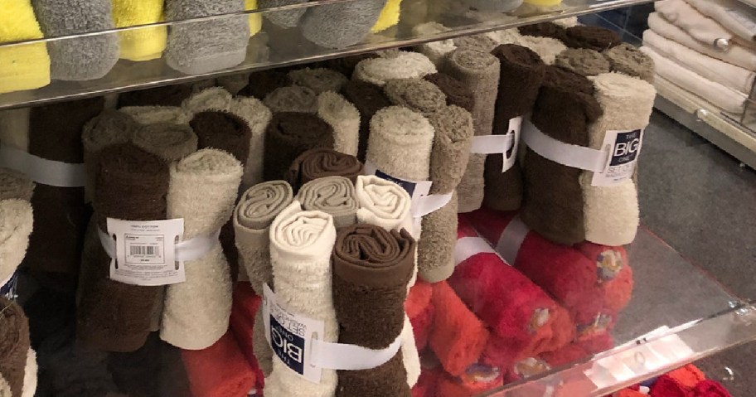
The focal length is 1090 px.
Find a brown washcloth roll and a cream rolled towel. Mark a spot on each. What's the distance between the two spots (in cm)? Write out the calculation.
Brown washcloth roll: at (96, 289), depth ~ 80.1 cm
Cream rolled towel: at (210, 272), depth ~ 81.5 cm
Difference in the image plane ~ 8.2 cm
Depth difference = 81.5 - 80.1 = 1.4 cm
Distance = sqrt(difference in the image plane**2 + depth difference**2) = sqrt(8.2**2 + 1.4**2) = 8.3 cm
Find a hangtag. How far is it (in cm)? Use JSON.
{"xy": [292, 336], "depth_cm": 73.6}
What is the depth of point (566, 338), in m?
0.985
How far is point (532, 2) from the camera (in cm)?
83.2
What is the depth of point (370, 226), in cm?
72.3
